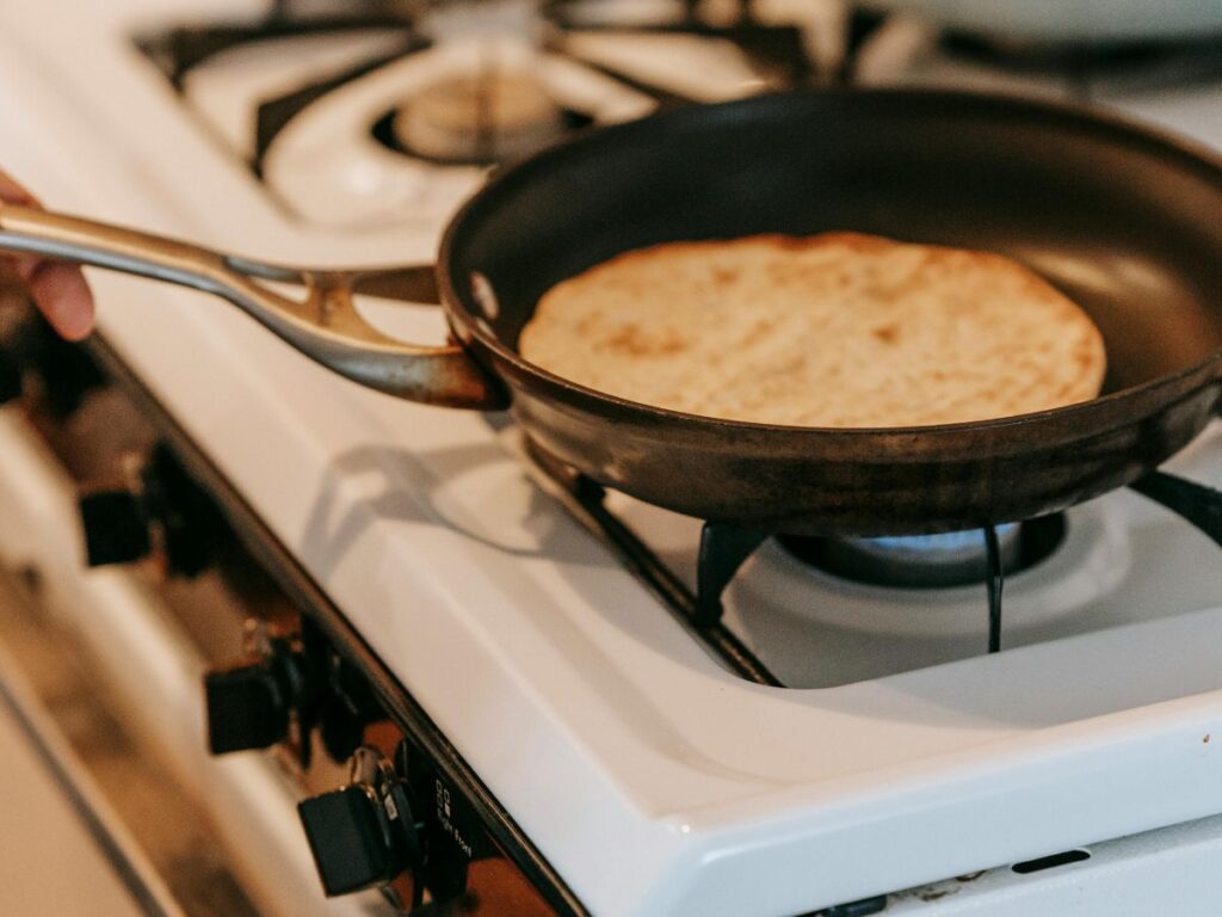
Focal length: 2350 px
**Question:** In this image, is the stove control knob at x=152, y=517 narrower than 3.3 inches? (yes/no)
**Answer:** Yes

**Question:** Please report the distance between the lens and the gas burner at x=930, y=554.
**Answer:** 26.7 inches

**Question:** Tell me how far into the scene the stove control knob at x=152, y=517 sits, measured from the camera.
**Answer:** 31.4 inches

